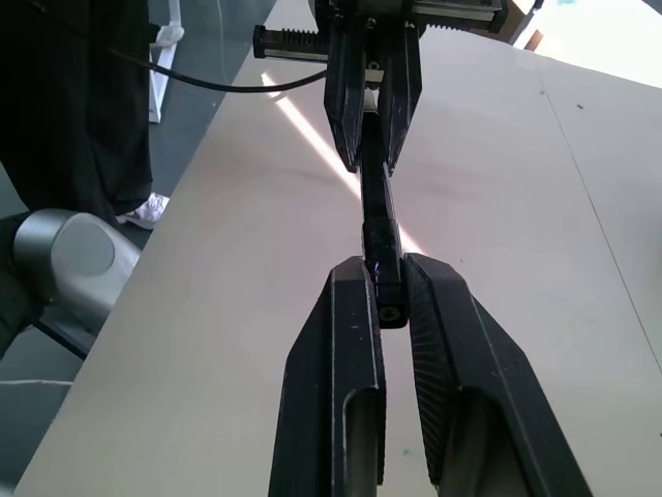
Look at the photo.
Input: Is the cap located at column 385, row 293 more than 70 mm from where the picture was taken? True or false?
Output: True
Input: Distance from the cap located at column 385, row 293 to point column 629, row 340, in mm? Reply in plain English.
Output: Point column 629, row 340 and the cap located at column 385, row 293 are 316 mm apart.
Input: Point column 629, row 340 farther than point column 438, row 263 by, in mm? Reply in plain English.
Output: With point column 438, row 263 set to zero depth, point column 629, row 340 sits at 219 mm.
Input: From the camera's point of view, is point column 271, row 166 more than 180 mm away? True or false?
Output: True
Input: Is point column 40, row 269 in excess of 300 mm from the lens? True or false?
Output: True
Input: What's the depth of point column 618, row 251 in this frame, in mm? Reply in plain English.
Output: The image puts point column 618, row 251 at a depth of 376 mm.
Input: Point column 150, row 269 is how far from the camera, in mm? Reply in plain English.
Output: From where the picture was taken, point column 150, row 269 is about 265 mm away.
Input: Say the depth of point column 518, row 82. (in mm) Reply in plain English.
Output: Point column 518, row 82 has a depth from the camera of 552 mm.
